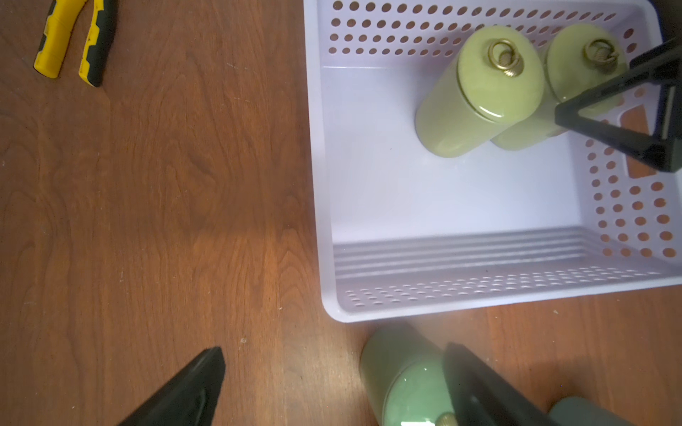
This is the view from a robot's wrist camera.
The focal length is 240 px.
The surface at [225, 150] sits 10.1 in from the camera.
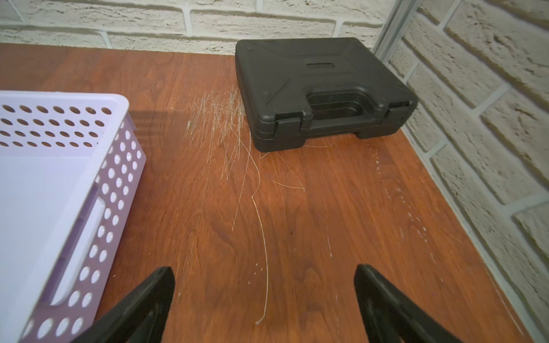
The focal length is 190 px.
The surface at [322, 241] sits 8.0 in from the camera.
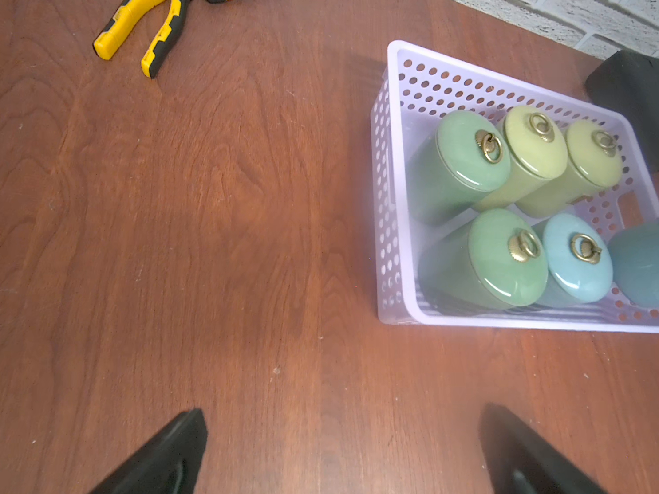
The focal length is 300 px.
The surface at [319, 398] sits 9.9 in from the camera.
